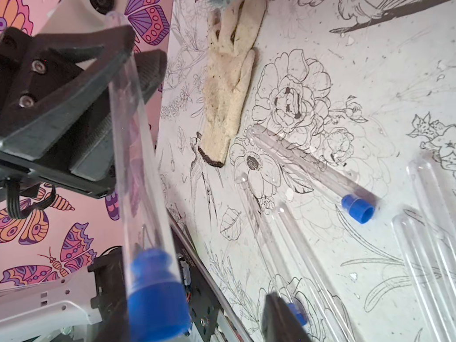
- Which way should I jog the tool to line it up with the cream glove located at [228, 53], left or right?
- right
- Straight-line distance, gripper fingertips to the stubby blue stopper located at [158, 309], in mm?
- 26 mm
- What's the forward offset of the cream glove located at [228, 53] from the fingertips along the tool axis, in mm?
- 333 mm
